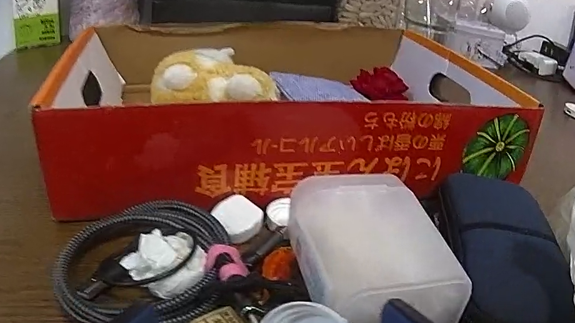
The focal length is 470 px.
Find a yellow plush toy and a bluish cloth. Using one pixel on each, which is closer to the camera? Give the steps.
Yellow plush toy: at (205, 77), depth ≈ 34.5 cm
Bluish cloth: at (318, 87), depth ≈ 38.1 cm
Depths: 34.5 < 38.1
Closer: yellow plush toy
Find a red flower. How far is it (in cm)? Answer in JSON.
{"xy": [377, 84], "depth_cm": 42.8}
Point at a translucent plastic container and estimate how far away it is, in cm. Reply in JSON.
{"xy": [374, 249], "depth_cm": 19.4}
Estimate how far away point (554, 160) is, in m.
0.387
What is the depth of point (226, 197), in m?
0.268
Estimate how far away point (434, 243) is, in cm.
20.1
